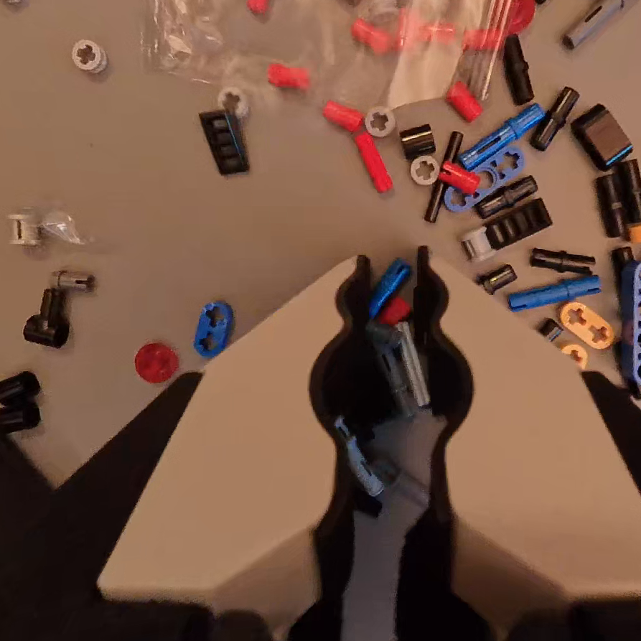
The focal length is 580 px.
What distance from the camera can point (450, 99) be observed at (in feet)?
0.474

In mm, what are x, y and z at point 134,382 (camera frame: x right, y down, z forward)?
(-50, 17, 172)

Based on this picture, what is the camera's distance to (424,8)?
14.3 centimetres

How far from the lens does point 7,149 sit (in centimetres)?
16.9

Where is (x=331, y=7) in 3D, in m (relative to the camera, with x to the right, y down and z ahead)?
(0.004, -0.080, 0.148)

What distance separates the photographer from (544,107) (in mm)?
143

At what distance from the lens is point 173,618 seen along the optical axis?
0.063 metres

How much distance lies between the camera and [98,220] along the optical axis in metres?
0.168

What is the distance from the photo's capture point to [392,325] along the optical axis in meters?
0.155

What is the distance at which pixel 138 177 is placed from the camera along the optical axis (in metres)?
0.164

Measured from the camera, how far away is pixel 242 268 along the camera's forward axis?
0.163 m
